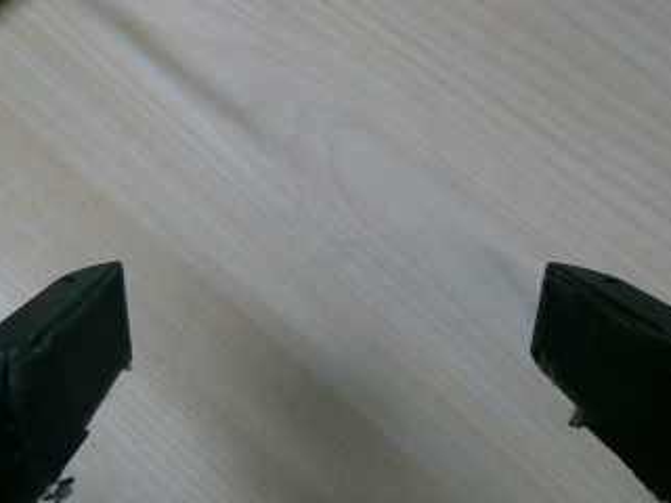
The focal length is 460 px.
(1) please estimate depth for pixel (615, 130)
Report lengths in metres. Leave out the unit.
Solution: 0.18
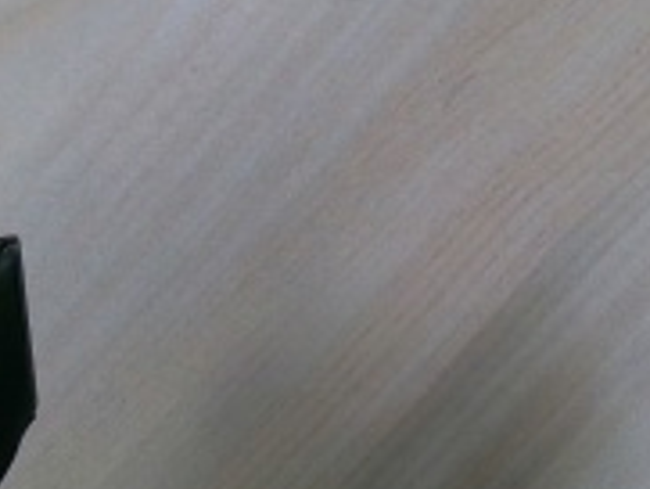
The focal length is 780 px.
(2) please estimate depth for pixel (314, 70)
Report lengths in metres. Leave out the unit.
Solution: 0.14
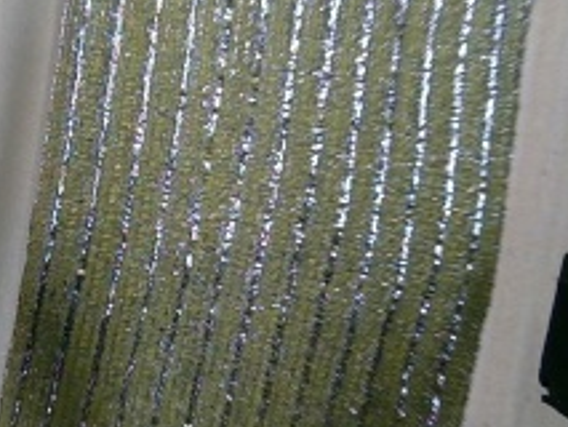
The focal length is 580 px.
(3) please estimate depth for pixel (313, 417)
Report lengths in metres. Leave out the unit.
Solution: 0.12
